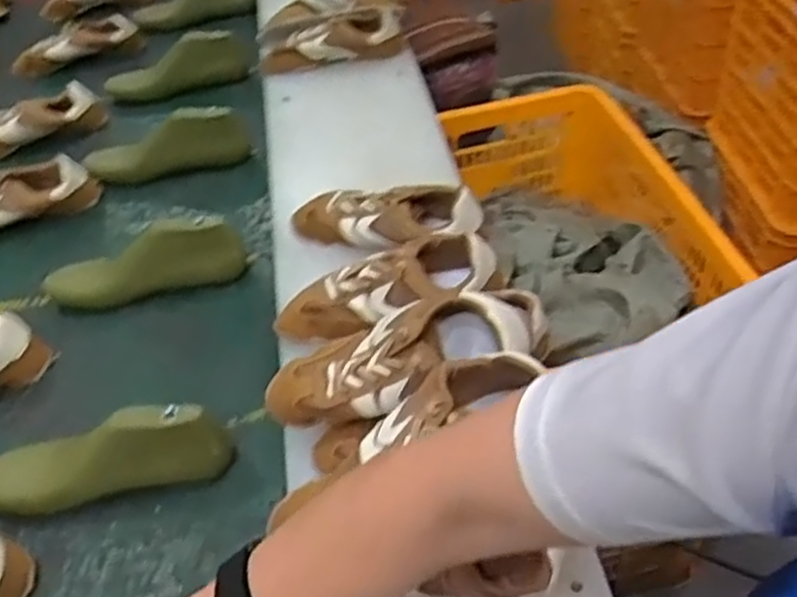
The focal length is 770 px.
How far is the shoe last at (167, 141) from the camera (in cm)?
116.3
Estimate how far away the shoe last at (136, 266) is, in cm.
93.0
